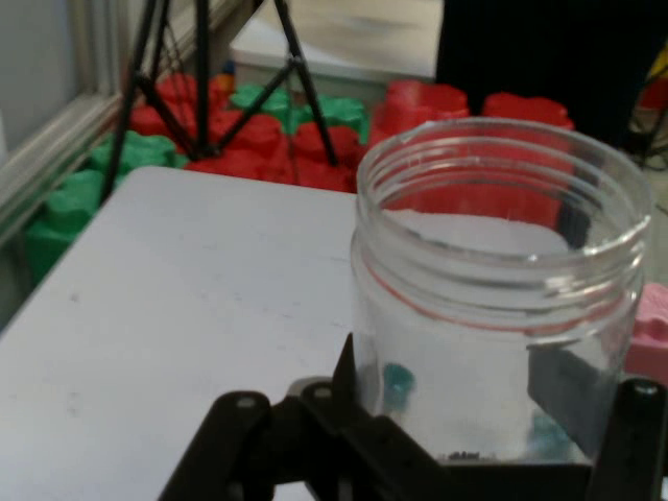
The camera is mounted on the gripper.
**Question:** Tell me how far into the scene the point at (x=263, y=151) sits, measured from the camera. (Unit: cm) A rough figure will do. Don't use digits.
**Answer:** One hundred twelve centimetres.

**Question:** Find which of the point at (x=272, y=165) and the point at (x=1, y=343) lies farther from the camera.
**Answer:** The point at (x=272, y=165).

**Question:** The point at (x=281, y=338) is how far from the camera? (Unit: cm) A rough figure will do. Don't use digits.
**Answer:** Sixty-two centimetres.

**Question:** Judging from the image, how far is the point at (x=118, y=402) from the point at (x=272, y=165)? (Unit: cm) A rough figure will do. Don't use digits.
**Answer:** Sixty-four centimetres.

